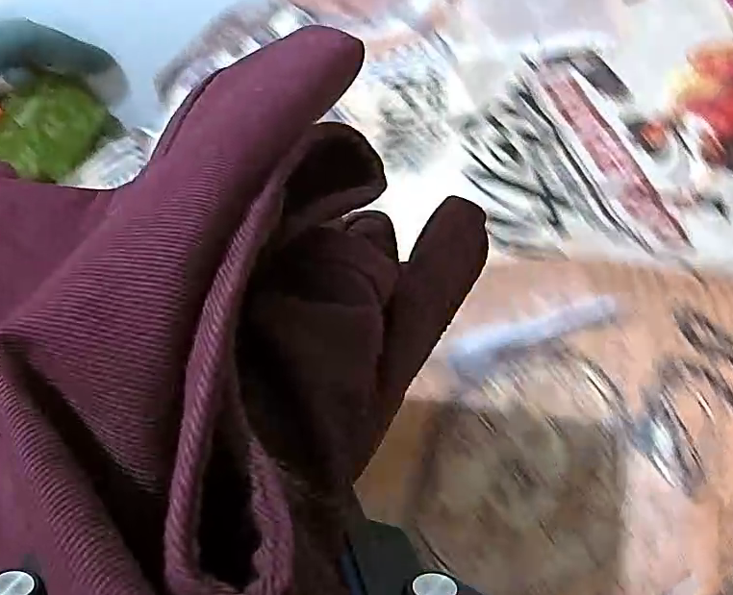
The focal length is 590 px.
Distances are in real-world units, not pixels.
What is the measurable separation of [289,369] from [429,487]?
219 millimetres

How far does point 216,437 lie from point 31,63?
1777 mm

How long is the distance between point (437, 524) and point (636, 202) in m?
0.299

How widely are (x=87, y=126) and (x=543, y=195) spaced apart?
1643mm

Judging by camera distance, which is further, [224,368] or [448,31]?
[448,31]

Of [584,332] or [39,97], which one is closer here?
[584,332]

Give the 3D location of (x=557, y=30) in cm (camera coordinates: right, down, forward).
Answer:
(21.6, -27.7, 56.4)

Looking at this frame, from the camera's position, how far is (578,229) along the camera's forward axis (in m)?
0.411

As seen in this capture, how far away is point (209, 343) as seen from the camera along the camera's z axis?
0.082 m

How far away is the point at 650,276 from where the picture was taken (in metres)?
0.325

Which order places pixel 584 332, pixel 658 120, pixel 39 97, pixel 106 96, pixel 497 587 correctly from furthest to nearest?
pixel 106 96 > pixel 39 97 > pixel 658 120 > pixel 584 332 > pixel 497 587

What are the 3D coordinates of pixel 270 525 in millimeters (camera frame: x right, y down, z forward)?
(-12, 31, 75)

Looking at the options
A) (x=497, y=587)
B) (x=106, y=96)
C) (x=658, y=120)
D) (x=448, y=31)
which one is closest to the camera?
(x=497, y=587)

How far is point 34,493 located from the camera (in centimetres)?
6.8

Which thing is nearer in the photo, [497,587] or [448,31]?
[497,587]

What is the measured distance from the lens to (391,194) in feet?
1.499

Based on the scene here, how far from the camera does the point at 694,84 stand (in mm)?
483

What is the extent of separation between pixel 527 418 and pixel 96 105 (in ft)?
6.054

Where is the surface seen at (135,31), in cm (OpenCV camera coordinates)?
(-63.4, -79.8, 152.4)

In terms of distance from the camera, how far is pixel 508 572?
0.251m

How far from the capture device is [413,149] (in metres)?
0.540

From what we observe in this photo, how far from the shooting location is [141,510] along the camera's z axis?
0.245 ft

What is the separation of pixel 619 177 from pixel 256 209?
440 millimetres
